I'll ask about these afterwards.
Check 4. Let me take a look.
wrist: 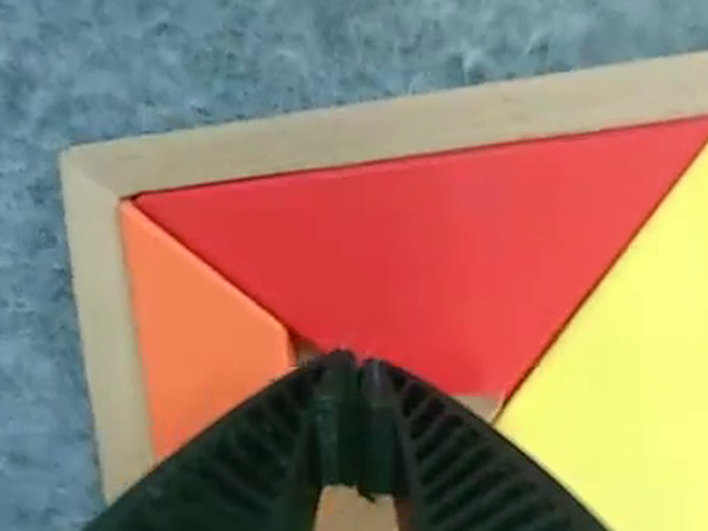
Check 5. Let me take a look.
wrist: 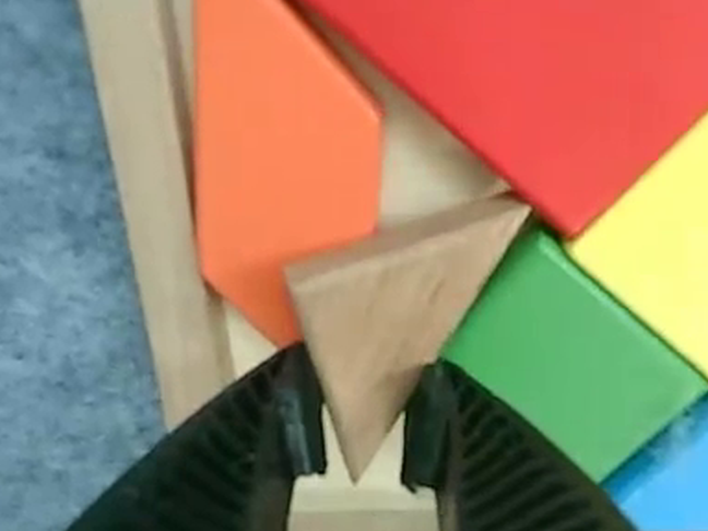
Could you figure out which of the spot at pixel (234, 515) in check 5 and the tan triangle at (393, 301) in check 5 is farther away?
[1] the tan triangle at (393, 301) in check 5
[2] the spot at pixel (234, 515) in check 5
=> 1
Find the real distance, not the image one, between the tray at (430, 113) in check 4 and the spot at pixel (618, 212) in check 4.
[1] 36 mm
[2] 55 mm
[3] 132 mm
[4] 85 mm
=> 1
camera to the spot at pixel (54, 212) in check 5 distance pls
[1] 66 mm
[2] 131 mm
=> 2
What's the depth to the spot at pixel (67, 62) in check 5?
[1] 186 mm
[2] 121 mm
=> 2
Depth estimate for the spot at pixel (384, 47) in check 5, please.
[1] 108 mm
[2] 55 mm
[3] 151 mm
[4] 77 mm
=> 1
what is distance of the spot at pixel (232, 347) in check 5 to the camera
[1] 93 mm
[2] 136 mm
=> 2
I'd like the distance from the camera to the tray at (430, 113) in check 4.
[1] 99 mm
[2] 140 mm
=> 2
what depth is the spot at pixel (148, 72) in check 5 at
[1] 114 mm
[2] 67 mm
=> 1
